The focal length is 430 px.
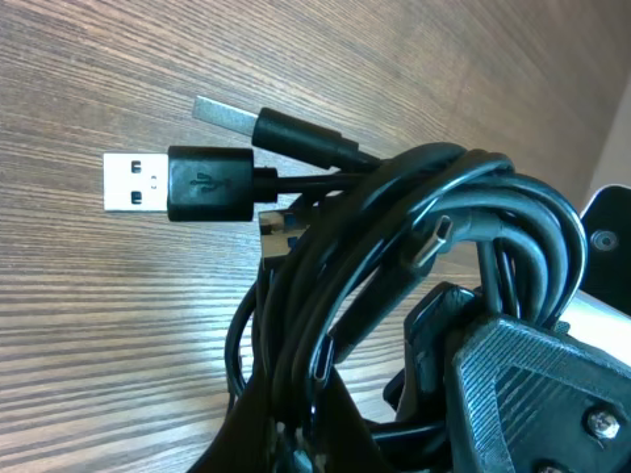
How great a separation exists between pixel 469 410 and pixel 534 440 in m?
0.024

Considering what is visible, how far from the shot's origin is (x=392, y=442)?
0.117 meters

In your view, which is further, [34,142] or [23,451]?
[23,451]

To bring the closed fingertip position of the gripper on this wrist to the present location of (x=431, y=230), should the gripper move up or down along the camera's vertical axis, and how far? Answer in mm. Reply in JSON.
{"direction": "up", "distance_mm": 35}

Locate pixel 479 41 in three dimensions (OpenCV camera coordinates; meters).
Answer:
(0.156, -0.187, 0.413)

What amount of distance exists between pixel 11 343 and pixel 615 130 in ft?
2.841

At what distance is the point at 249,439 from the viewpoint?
0.062 meters

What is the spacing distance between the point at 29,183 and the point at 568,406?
235mm

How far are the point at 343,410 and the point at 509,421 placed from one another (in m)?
0.057

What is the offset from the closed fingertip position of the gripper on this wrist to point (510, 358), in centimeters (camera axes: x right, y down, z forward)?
(5.1, -0.5, 0.7)

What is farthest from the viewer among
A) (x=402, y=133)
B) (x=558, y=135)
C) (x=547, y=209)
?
(x=558, y=135)

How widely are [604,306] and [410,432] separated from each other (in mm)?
92

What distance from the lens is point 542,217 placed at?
97 mm

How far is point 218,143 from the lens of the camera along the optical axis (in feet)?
0.865

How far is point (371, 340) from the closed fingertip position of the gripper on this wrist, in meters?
0.355

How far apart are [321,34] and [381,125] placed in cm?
9.5

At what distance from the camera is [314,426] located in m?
0.080

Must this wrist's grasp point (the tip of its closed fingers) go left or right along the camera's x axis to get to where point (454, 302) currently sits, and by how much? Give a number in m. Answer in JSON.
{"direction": "right", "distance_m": 0.039}

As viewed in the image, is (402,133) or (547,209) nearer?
(547,209)

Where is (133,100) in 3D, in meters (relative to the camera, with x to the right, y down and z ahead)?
(-0.098, -0.073, 0.224)

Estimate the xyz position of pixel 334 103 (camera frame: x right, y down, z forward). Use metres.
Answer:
(0.014, -0.099, 0.316)

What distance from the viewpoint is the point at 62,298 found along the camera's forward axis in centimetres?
22.7

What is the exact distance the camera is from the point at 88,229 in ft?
0.743

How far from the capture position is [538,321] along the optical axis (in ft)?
0.369

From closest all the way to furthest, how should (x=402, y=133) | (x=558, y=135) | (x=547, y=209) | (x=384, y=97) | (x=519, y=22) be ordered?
(x=547, y=209) → (x=384, y=97) → (x=402, y=133) → (x=519, y=22) → (x=558, y=135)

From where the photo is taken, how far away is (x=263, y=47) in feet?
0.869
